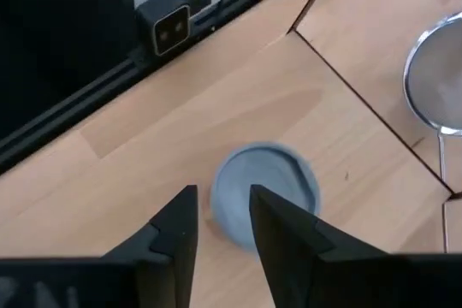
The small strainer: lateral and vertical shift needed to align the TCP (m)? right 0.23 m, up 0.04 m
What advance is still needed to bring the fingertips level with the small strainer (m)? ~0.19 m
